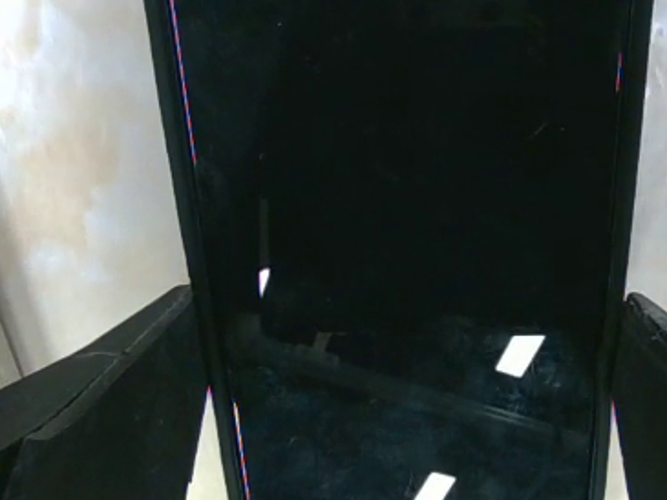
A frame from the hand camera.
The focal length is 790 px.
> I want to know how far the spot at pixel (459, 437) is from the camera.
The depth is 0.153 m.
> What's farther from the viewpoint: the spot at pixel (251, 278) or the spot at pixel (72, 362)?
The spot at pixel (251, 278), I'd say.
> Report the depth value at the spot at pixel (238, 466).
That's 0.160 m.
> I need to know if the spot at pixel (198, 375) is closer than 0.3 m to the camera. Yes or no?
yes
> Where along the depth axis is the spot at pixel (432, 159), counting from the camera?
The depth is 0.130 m.
